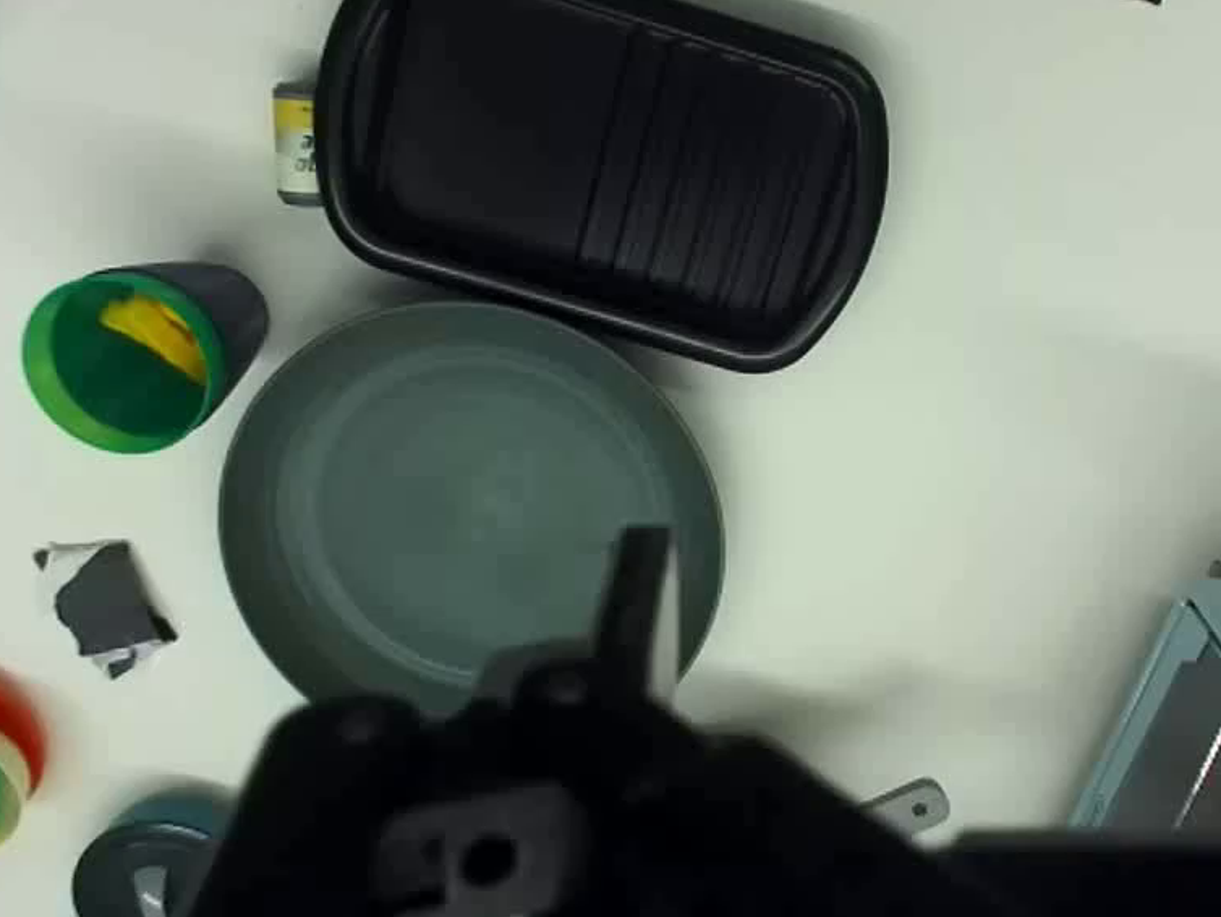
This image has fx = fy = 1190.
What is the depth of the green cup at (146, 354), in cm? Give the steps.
True size ≈ 8.3 cm
Edges: (137, 265), (157, 449)
Size in pixels = √((157 − 137)² + (449 − 265)²) = 185 px
Depth = focal length × true size / size in pixels = 1190 × 8.3 / 185 = 53.4 cm
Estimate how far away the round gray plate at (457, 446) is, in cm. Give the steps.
True size ≈ 24.9 cm
Edges: (222, 552), (699, 455)
Size in pixels = √((699 − 222)² + (552 − 455)²) = 487 px
Depth = focal length × true size / size in pixels = 1190 × 24.9 / 487 = 60.8 cm
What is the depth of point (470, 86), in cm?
55.3
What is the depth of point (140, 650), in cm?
65.1
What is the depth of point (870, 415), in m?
0.614
